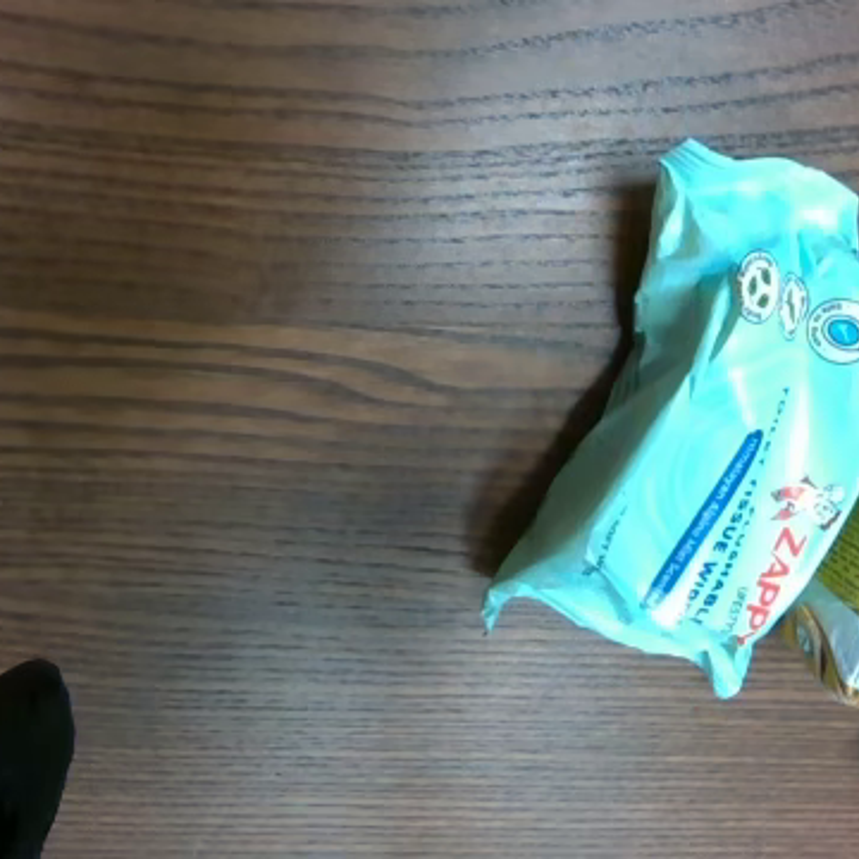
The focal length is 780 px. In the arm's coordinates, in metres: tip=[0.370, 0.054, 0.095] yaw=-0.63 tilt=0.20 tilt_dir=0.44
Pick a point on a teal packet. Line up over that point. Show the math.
Teal packet: pixel (681, 535)
Going straight down, the gripper lands at: (418, 451)
Error right in the image ≈ 0.058 m
Error up in the image ≈ -0.012 m
Image right, in the arm's axes = (cos(yaw), sin(yaw)) = (cos(-0.63), sin(-0.63)) = (0.808, -0.589)
Image up, in the arm's axes = (-sin(yaw), cos(yaw)) = (0.589, 0.808)
Move = error right * image right + error up * image up = 0.058 * (0.808, -0.589) + (-0.012) * (0.589, 0.808) = (0.040, -0.044) m
Target = tip + move = (0.370, 0.054) + (0.040, -0.044) = (0.410, 0.010) m
Distance to move = sqrt(0.040^2 + (-0.044)^2) = 0.059 m
Lined up already (within 0.02 m)? 0.059 >= 0.02, so no
